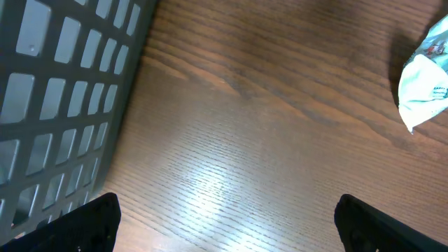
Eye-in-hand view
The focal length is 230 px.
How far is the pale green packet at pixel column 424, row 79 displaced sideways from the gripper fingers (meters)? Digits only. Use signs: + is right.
+0.170
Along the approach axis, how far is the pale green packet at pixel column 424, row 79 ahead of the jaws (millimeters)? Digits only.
120
